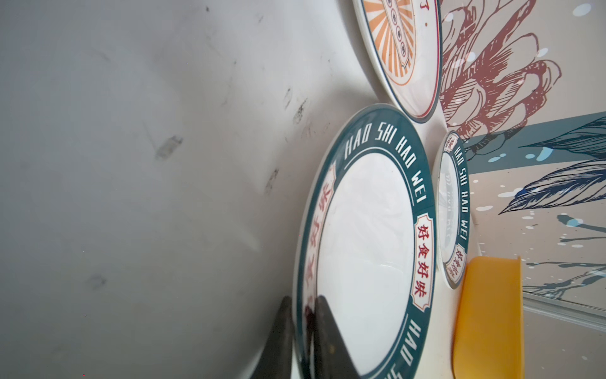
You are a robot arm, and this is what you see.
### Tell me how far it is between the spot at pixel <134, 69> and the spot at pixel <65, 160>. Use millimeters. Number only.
28

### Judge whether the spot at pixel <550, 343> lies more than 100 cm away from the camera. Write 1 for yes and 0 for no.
0

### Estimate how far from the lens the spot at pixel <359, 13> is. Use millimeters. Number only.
116

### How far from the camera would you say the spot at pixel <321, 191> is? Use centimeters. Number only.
8.7

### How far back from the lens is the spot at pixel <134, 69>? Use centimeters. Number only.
6.0

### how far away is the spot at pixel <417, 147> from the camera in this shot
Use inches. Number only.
6.6

